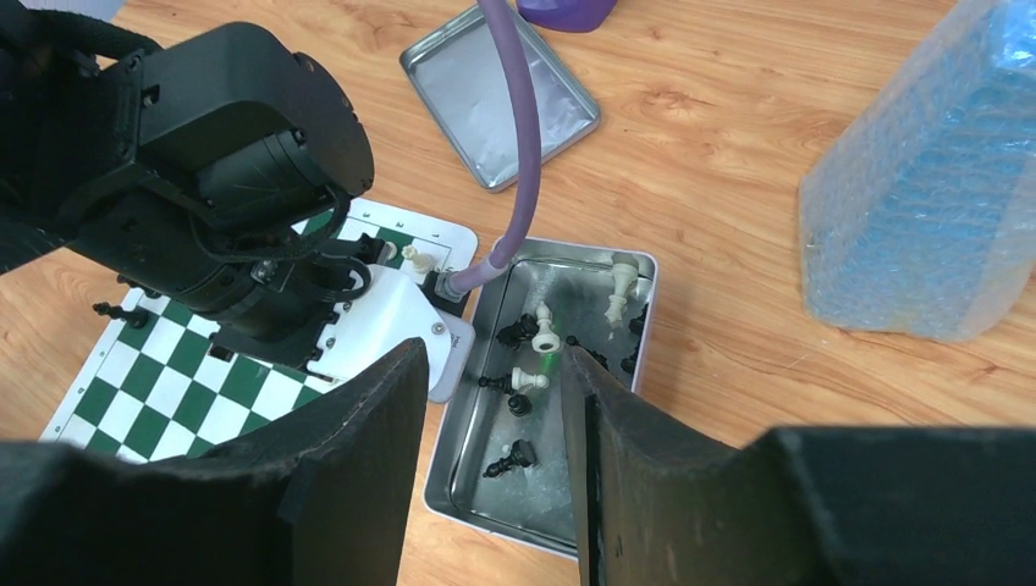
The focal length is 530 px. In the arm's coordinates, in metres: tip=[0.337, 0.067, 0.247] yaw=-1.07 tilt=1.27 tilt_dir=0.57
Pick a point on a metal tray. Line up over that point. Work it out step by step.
Metal tray: at (451, 61)
Where the gripper would land: (585, 439)
Gap right in the image ≈ -0.108 m
Gap up in the image ≈ 0.355 m
Image right, in the arm's axes = (cos(yaw), sin(yaw)) = (cos(-1.07), sin(-1.07)) = (0.480, -0.877)
Image up, in the arm's axes = (-sin(yaw), cos(yaw)) = (0.877, 0.480)
Move = gap right × image right + gap up × image up = -0.108 × (0.480, -0.877) + 0.355 × (0.877, 0.480) = (0.259, 0.265) m
New position = tip + move = (0.337, 0.067) + (0.259, 0.265) = (0.596, 0.332) m
Distance to move = √(0.259² + 0.265²) = 0.371 m
Already lined up (within 0.02 m)? 0.371 ≥ 0.02, so no
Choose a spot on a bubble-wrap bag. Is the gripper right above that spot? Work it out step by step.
Bubble-wrap bag: at (915, 194)
Where the gripper would land: (585, 439)
Gap right in the image ≈ 0.166 m
Gap up in the image ≈ 0.084 m
Image right, in the arm's axes = (cos(yaw), sin(yaw)) = (cos(-1.07), sin(-1.07)) = (0.480, -0.877)
Image up, in the arm's axes = (-sin(yaw), cos(yaw)) = (0.877, 0.480)
Move = gap right × image right + gap up × image up = 0.166 × (0.480, -0.877) + 0.084 × (0.877, 0.480) = (0.153, -0.105) m
New position = tip + move = (0.337, 0.067) + (0.153, -0.105) = (0.490, -0.038) m
Distance to move = √(0.153² + (-0.105)²) = 0.186 m
Lined up (within 0.02 m)? 0.186 ≥ 0.02, so no
